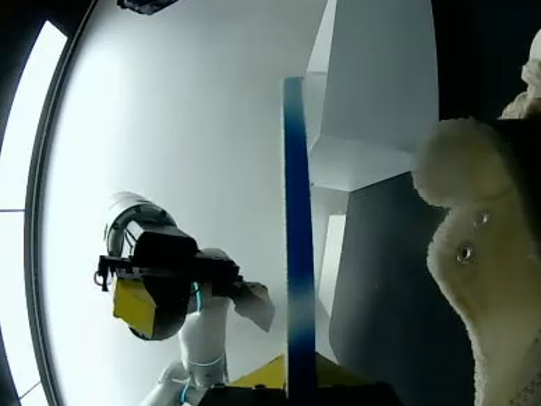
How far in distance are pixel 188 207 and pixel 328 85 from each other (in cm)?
134.2

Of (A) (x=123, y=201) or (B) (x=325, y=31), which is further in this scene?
(B) (x=325, y=31)

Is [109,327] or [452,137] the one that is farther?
[109,327]

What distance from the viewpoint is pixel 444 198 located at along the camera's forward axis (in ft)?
0.319

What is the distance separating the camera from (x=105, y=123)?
1574mm

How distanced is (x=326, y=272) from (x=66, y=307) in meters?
1.659

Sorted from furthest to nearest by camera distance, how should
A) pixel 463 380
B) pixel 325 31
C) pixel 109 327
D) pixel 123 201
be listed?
pixel 109 327
pixel 325 31
pixel 123 201
pixel 463 380

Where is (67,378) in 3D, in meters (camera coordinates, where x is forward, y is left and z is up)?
(1.403, 1.472, -1.107)

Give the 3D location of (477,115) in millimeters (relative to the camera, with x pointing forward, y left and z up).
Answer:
(225, -194, 95)

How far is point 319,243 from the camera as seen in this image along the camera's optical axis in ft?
5.147

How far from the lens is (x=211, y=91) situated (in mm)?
1552

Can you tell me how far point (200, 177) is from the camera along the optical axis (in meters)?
1.542

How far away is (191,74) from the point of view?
5.111ft

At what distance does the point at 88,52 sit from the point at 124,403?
240.1 centimetres

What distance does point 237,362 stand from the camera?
4.956 ft

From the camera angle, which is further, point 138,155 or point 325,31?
point 138,155

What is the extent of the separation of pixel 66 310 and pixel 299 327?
2046mm

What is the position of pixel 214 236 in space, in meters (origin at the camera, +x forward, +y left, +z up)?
(1.532, 0.300, -0.170)

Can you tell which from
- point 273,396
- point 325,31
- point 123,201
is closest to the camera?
point 273,396

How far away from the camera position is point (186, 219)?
5.038 ft

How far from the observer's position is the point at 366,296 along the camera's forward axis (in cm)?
45.9

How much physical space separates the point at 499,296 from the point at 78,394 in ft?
7.557

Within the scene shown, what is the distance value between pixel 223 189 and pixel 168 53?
94.5cm
